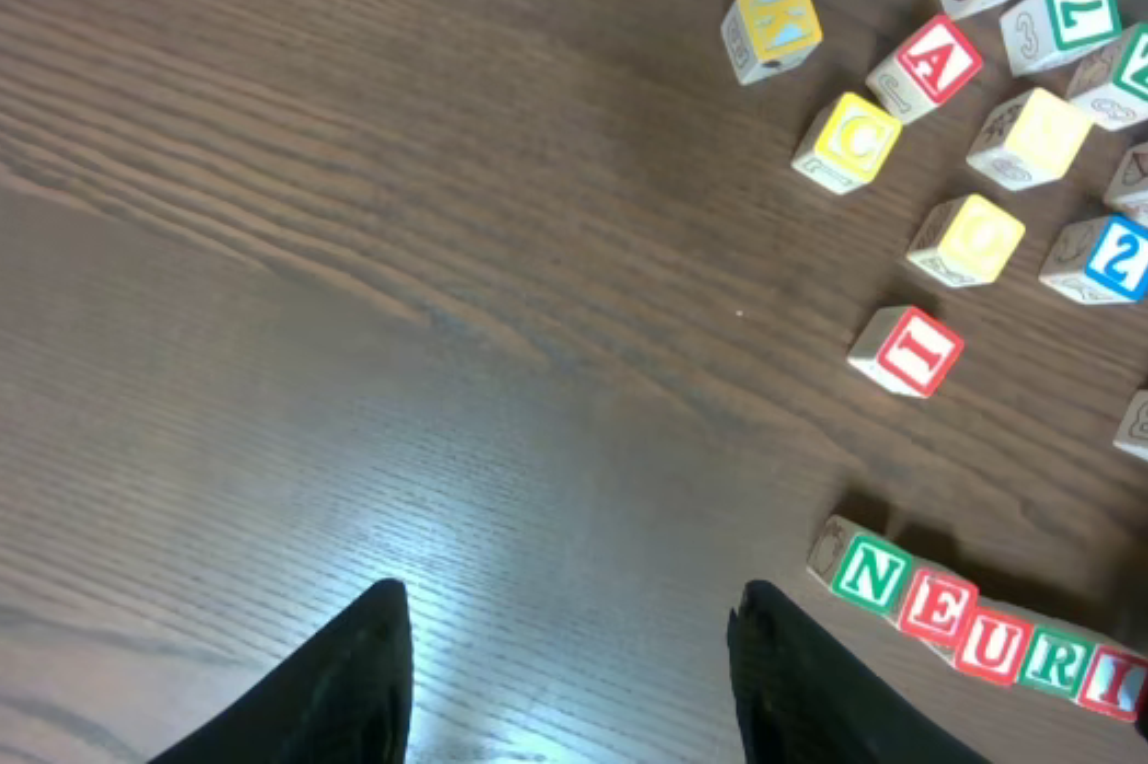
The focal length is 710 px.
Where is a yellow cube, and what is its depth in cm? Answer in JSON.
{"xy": [840, 154], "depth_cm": 30.4}
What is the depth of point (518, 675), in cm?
34.3
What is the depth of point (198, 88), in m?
0.32
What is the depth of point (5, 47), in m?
0.32
